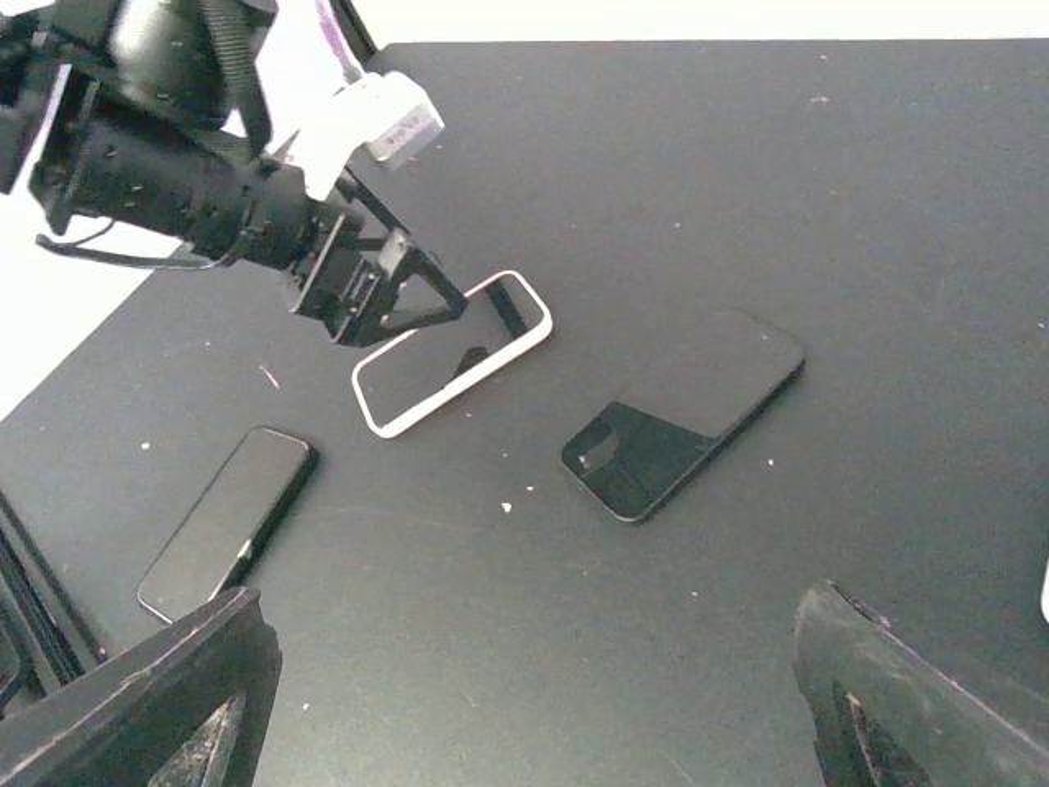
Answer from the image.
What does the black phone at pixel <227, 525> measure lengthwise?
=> 14.9 centimeters
